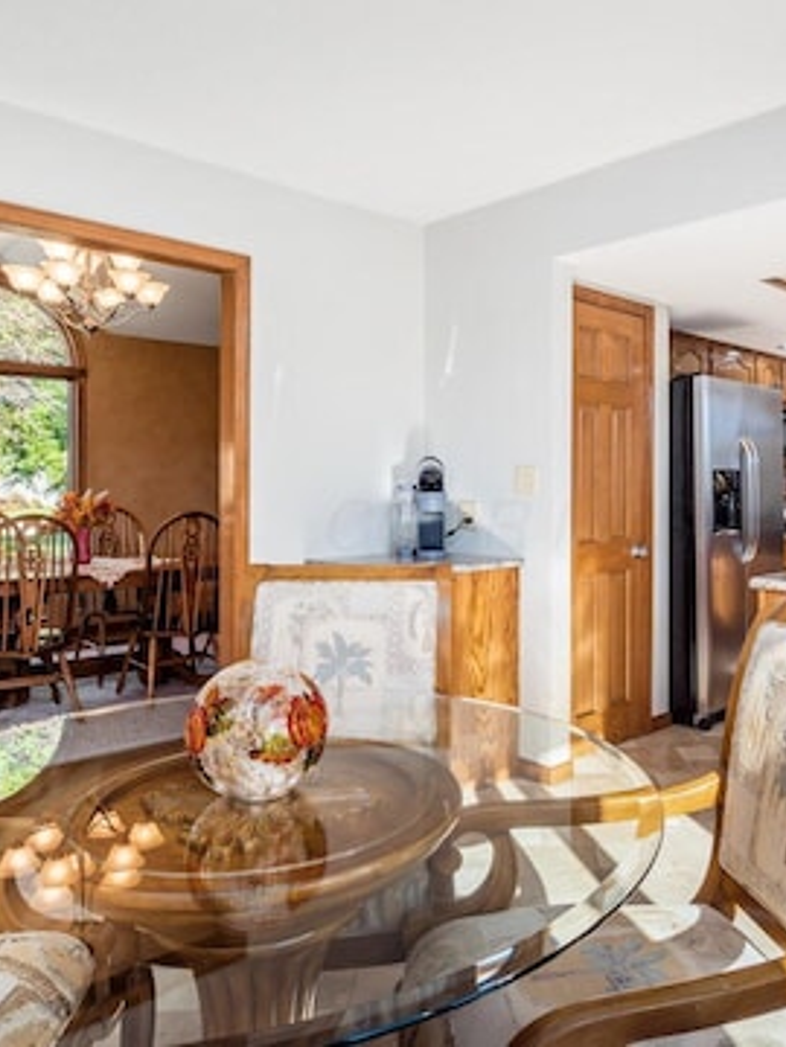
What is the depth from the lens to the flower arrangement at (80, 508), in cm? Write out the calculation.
Edges: (54, 511), (112, 505)
Actual size parallel to the image plane ≈ 31.9 cm
Size in pixels = √((112 − 54)² + (511 − 505)²) = 58 px
Focal length ≈ 860 px
Distance = focal length × actual size / size in pixels = 860 × 31.9 / 58 = 473.0 cm
